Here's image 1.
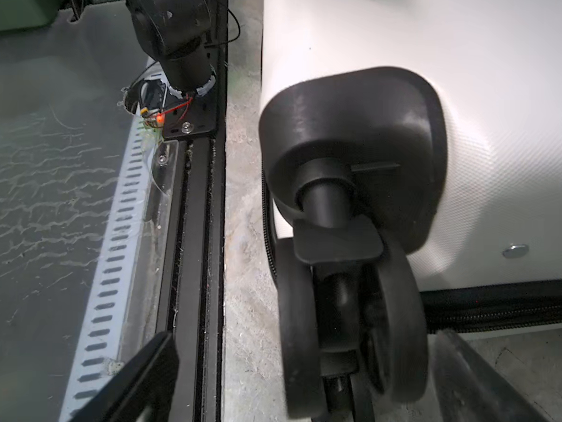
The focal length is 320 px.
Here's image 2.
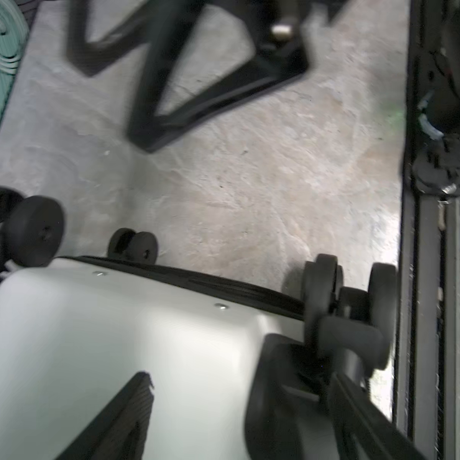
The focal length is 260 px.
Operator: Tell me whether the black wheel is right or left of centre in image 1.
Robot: right
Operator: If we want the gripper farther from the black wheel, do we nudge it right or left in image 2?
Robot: right
